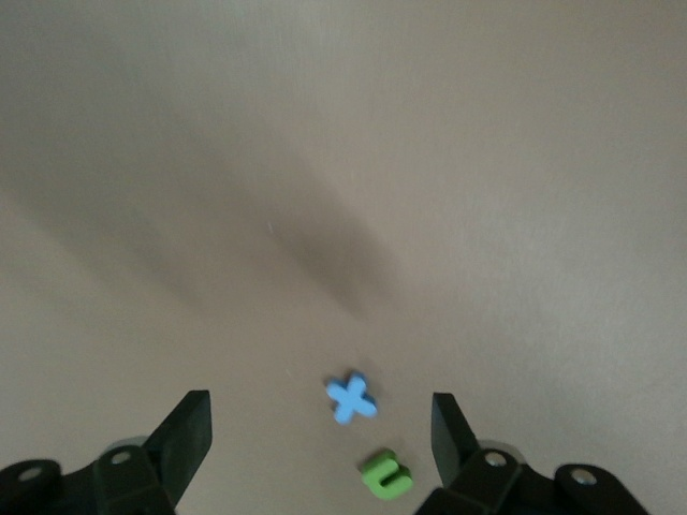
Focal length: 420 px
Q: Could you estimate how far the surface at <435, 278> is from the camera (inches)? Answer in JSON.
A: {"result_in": 8.8}
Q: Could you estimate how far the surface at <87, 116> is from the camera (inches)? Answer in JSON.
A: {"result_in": 8.4}
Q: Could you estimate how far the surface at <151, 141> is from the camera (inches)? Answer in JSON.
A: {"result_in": 8.5}
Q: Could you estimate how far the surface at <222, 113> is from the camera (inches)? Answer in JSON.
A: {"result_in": 8.3}
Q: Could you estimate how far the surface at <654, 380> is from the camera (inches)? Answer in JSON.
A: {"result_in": 9.1}
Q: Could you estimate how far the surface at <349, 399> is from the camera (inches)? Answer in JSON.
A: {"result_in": 9.3}
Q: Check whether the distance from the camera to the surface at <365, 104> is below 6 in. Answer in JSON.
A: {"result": false}
